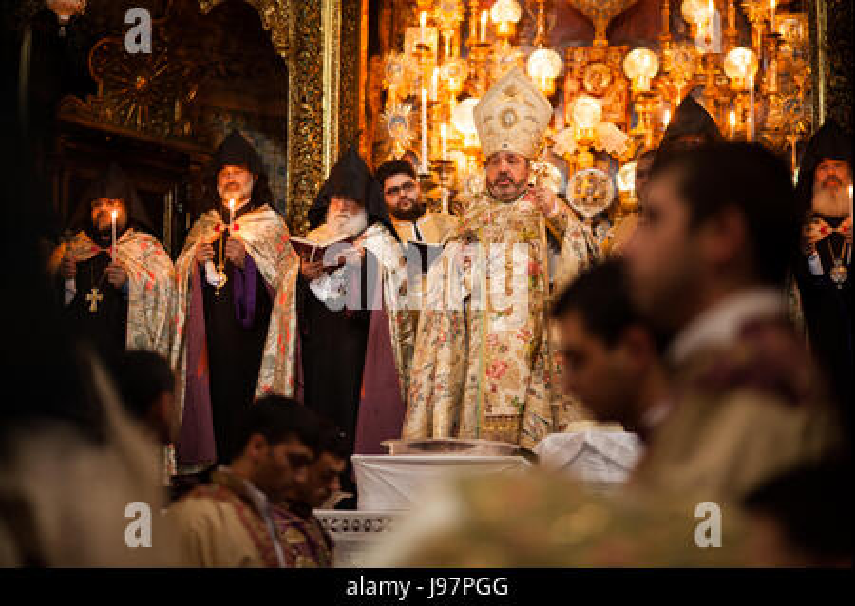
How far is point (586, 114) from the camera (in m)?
9.109
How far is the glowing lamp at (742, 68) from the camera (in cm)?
892.2
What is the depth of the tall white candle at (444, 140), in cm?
927.3
